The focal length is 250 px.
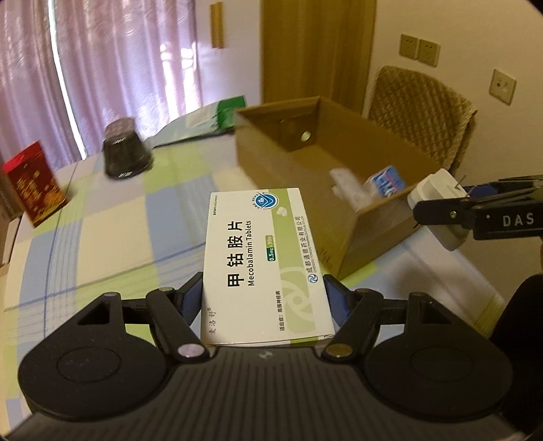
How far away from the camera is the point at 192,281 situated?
128mm

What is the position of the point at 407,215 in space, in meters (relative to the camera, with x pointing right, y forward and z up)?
(0.198, 0.315, 0.002)

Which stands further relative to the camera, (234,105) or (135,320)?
(234,105)

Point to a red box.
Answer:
(33, 183)

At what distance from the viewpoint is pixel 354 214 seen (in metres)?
0.246

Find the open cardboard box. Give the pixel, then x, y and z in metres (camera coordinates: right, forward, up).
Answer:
(295,162), at (0.037, 0.314, 0.068)

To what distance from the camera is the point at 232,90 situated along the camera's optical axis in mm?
961

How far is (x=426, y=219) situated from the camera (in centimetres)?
16.4

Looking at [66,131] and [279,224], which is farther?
[66,131]

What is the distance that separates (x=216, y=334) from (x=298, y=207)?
103mm

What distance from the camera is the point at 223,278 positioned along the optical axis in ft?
0.455

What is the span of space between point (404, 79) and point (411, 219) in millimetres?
666

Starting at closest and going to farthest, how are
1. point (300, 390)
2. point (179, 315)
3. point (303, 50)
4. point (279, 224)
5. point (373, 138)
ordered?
point (300, 390), point (179, 315), point (279, 224), point (373, 138), point (303, 50)

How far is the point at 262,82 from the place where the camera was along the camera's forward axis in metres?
0.724

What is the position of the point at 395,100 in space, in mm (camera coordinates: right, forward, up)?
(472, 766, 423)

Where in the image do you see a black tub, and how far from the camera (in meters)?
[126,150], 0.488 meters

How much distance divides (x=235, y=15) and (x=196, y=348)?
1005mm

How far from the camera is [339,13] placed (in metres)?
0.647

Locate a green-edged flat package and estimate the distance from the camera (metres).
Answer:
(210, 119), 0.616 metres

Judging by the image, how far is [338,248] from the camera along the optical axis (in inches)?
11.60
